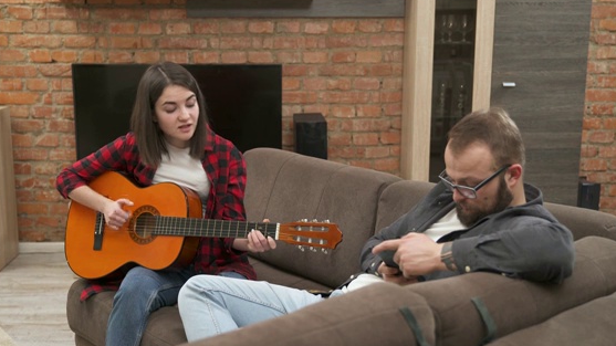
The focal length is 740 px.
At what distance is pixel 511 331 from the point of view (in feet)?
4.88

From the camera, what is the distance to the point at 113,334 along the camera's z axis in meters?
2.23

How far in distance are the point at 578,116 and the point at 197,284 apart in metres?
3.06

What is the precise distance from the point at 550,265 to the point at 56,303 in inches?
111

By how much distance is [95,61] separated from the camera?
14.5ft

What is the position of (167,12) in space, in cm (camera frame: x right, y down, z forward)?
(-83, -95, 439)

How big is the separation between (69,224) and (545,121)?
9.51 ft

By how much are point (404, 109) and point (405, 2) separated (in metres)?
0.64

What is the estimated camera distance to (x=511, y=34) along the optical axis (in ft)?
14.0

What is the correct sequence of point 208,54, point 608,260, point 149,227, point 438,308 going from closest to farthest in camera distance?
point 438,308 → point 608,260 → point 149,227 → point 208,54

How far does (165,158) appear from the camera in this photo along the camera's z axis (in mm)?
2536

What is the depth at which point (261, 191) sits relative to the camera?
9.81 ft

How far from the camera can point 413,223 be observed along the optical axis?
6.97 ft

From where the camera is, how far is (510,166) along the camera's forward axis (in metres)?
1.80

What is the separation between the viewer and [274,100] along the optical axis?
440 cm

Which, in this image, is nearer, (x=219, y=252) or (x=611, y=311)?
(x=611, y=311)

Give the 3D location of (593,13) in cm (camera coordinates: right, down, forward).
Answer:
(175, -98, 460)

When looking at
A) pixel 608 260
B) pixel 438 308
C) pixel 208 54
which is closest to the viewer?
pixel 438 308

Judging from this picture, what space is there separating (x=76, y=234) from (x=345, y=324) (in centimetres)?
156

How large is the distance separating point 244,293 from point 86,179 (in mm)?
825

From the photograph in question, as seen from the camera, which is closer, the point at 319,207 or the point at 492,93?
the point at 319,207

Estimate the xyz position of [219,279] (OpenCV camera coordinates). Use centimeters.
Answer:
(-25, 30, 207)

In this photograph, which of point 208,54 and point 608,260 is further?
point 208,54
